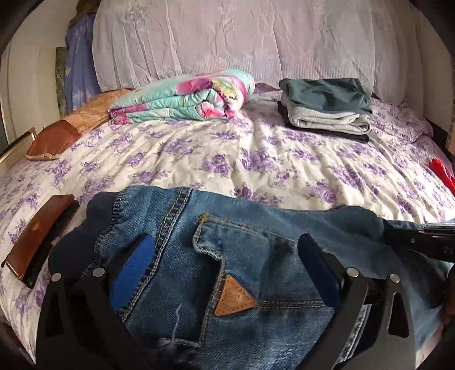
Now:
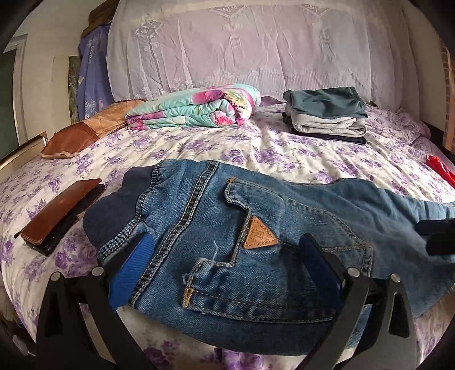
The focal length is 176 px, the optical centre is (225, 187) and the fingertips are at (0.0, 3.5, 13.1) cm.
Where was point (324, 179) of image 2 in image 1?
[323, 194]
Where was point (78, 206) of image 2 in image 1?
[52, 232]
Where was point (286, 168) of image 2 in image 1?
[279, 179]
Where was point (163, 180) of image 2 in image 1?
[124, 219]
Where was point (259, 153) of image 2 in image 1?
[248, 157]
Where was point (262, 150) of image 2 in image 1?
[252, 151]
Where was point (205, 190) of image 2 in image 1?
[171, 234]
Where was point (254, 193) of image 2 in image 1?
[230, 236]
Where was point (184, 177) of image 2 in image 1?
[147, 217]
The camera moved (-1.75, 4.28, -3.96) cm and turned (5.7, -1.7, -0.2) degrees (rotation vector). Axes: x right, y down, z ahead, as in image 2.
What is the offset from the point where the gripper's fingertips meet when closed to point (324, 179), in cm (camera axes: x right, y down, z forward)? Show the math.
In image 1: (323, 194)
Lens distortion: too large to triangulate
Depth ≈ 23.8 cm
Right of the camera ≈ 15.1 cm
Down from the camera ≈ -1.2 cm
Offset = (right, down, depth) - fingertips = (15.1, -1.2, 23.8) - (0.0, 3.5, 13.1) = (15.1, -4.7, 10.7) cm
Between the fingers? no
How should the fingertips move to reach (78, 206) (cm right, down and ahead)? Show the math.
In image 1: (52, 232)
Lens distortion: too large to triangulate
Depth ≈ 16.8 cm
Right of the camera ≈ -19.3 cm
Down from the camera ≈ 2.6 cm
Offset = (right, down, depth) - fingertips = (-19.3, 2.6, 16.8) - (0.0, 3.5, 13.1) = (-19.3, -0.9, 3.7) cm
Between the fingers? no
